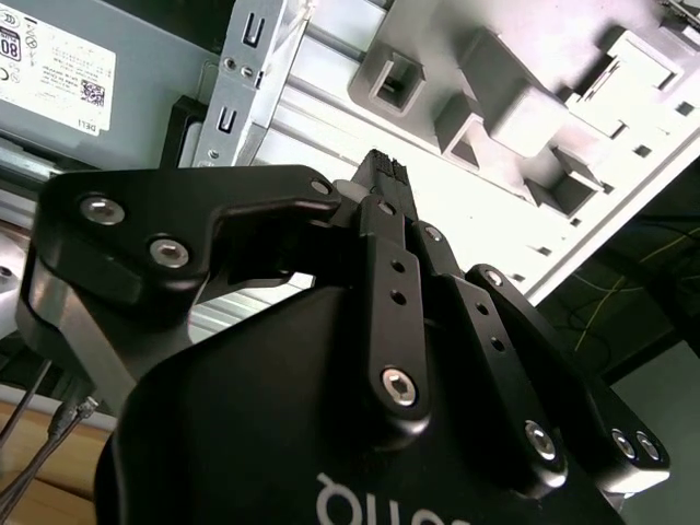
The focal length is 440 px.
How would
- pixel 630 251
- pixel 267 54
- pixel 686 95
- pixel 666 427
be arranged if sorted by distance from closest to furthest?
pixel 267 54, pixel 686 95, pixel 630 251, pixel 666 427

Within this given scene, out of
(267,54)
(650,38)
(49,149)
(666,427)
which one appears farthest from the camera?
(666,427)

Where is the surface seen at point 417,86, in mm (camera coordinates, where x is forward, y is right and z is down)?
(293, 47, -118)

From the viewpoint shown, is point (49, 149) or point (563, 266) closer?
point (49, 149)

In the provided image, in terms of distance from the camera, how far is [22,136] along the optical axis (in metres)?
0.205

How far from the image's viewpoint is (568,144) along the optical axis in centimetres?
35.2

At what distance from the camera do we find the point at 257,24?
0.514 feet

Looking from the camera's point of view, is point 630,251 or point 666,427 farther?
point 666,427

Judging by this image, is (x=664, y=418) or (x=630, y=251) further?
(x=664, y=418)

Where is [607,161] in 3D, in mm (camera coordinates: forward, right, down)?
(364, 220, -84)

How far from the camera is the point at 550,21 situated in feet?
0.973

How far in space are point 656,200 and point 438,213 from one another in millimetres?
1227

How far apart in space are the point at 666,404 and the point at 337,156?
71.23 inches

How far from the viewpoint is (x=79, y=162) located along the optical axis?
8.34 inches

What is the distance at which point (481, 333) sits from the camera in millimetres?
94

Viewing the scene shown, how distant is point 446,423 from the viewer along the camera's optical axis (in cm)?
7.9

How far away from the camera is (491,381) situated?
3.24 inches

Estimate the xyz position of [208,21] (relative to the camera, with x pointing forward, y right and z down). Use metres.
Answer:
(0.205, -0.066, -0.114)

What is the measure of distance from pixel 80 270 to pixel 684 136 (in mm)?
435

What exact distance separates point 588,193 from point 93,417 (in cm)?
112.3

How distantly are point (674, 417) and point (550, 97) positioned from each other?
1854 millimetres

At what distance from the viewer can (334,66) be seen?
0.329 metres

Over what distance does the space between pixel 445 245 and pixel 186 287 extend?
0.085 meters
